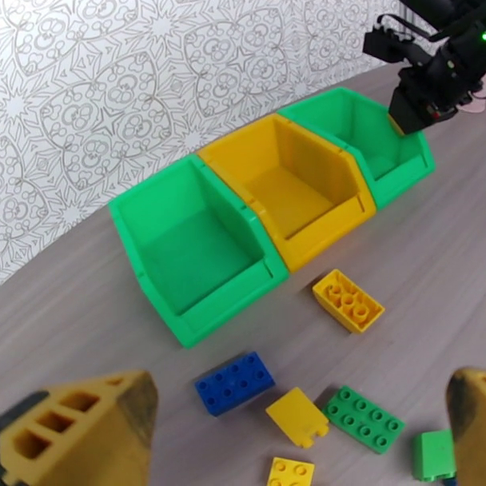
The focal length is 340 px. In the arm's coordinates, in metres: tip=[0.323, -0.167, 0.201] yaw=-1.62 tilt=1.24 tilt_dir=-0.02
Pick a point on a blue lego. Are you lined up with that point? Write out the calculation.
Blue lego: pixel (222, 390)
Where the gripper would land, going straight down: (315, 451)
Offset right in the picture ≈ -0.075 m
Offset up in the picture ≈ 0.050 m
Picture right, in the arm's axes = (cos(yaw), sin(yaw)) = (cos(-1.62), sin(-1.62)) = (-0.049, -0.999)
Picture up, in the arm's axes = (-sin(yaw), cos(yaw)) = (0.999, -0.049)
Move = offset right × picture right + offset up × picture up = -0.075 × (-0.049, -0.999) + 0.050 × (0.999, -0.049) = (0.054, 0.072) m
New position = tip + move = (0.323, -0.167) + (0.054, 0.072) = (0.377, -0.095) m
Length of the move = √(0.054² + 0.072²) = 0.090 m
Lined up (within 0.02 m)? 0.090 ≥ 0.02, so no
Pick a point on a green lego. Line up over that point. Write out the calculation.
Green lego: pixel (364, 420)
Where the gripper would land, going straight down: (315, 451)
Offset right in the picture ≈ 0.040 m
Offset up in the picture ≈ 0.022 m
Picture right, in the arm's axes = (cos(yaw), sin(yaw)) = (cos(-1.62), sin(-1.62)) = (-0.049, -0.999)
Picture up, in the arm's axes = (-sin(yaw), cos(yaw)) = (0.999, -0.049)
Move = offset right × picture right + offset up × picture up = 0.040 × (-0.049, -0.999) + 0.022 × (0.999, -0.049) = (0.020, -0.041) m
New position = tip + move = (0.323, -0.167) + (0.020, -0.041) = (0.343, -0.208) m
Length of the move = √(0.020² + (-0.041)²) = 0.046 m
Lined up to begin with (within 0.02 m)? 0.046 ≥ 0.02, so no
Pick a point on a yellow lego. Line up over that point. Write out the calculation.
Yellow lego: pixel (293, 412)
Where the gripper would land, going straight down: (315, 451)
Offset right in the picture ≈ -0.014 m
Offset up in the picture ≈ 0.029 m
Picture right, in the arm's axes = (cos(yaw), sin(yaw)) = (cos(-1.62), sin(-1.62)) = (-0.049, -0.999)
Picture up, in the arm's axes = (-sin(yaw), cos(yaw)) = (0.999, -0.049)
Move = offset right × picture right + offset up × picture up = -0.014 × (-0.049, -0.999) + 0.029 × (0.999, -0.049) = (0.030, 0.013) m
New position = tip + move = (0.323, -0.167) + (0.030, 0.013) = (0.353, -0.154) m
Length of the move = √(0.030² + 0.013²) = 0.033 m
Lined up to begin with (within 0.02 m)? 0.033 ≥ 0.02, so no
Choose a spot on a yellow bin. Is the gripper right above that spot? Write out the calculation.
Yellow bin: pixel (304, 186)
Where the gripper would land, going straight down: (315, 451)
Offset right in the picture ≈ 0.000 m
Offset up in the picture ≈ 0.310 m
Picture right, in the arm's axes = (cos(yaw), sin(yaw)) = (cos(-1.62), sin(-1.62)) = (-0.049, -0.999)
Picture up, in the arm's axes = (-sin(yaw), cos(yaw)) = (0.999, -0.049)
Move = offset right × picture right + offset up × picture up = 0.000 × (-0.049, -0.999) + 0.310 × (0.999, -0.049) = (0.310, -0.015) m
New position = tip + move = (0.323, -0.167) + (0.310, -0.015) = (0.633, -0.182) m
Length of the move = √(0.310² + (-0.015)²) = 0.310 m
Lined up (within 0.02 m)? 0.310 ≥ 0.02, so no
